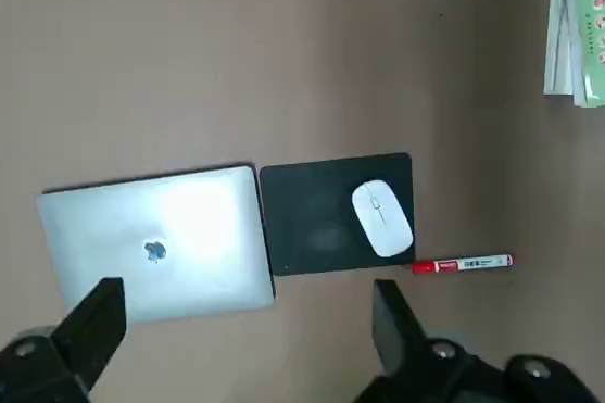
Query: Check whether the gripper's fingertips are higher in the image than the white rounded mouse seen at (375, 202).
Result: No
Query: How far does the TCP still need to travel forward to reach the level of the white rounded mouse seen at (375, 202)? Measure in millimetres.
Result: 402 mm
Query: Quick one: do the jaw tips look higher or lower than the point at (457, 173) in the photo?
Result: Lower
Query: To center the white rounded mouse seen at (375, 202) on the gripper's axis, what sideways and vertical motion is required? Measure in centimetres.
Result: Right by 14 cm / down by 7 cm
